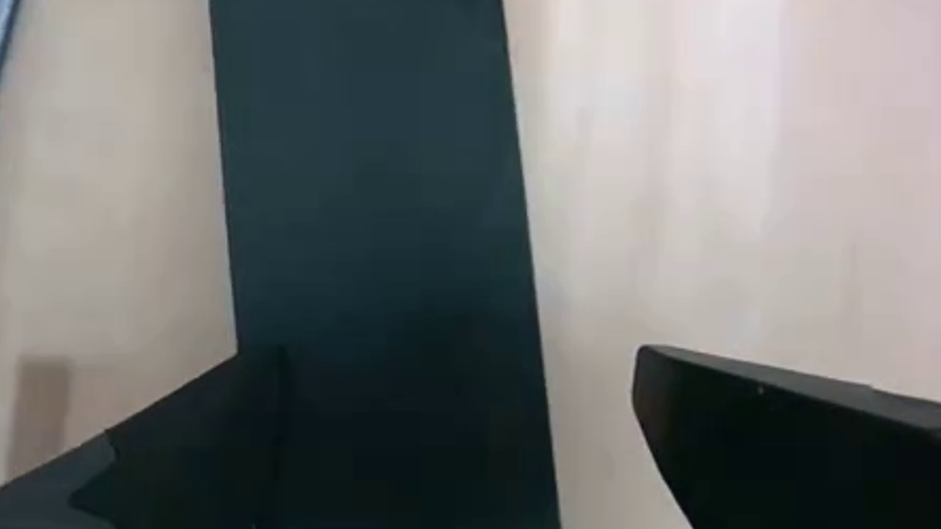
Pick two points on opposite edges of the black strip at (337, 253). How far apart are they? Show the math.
Actual size ≈ 4.8 cm
Edges: (231, 264), (527, 236)
Size in pixels = √((527 - 231)² + (264 - 236)²) = 297 px
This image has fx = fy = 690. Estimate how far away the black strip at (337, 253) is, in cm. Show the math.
Distance = focal length · actual size / size in pixels = 690 · 4.8 / 297 = 11.2 cm
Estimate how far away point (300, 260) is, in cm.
11.2
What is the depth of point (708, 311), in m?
0.121
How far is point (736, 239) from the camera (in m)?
0.122
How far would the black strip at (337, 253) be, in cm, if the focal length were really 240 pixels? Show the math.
Distance = focal length · actual size / size in pixels = 240 · 4.8 / 297 = 3.9 cm
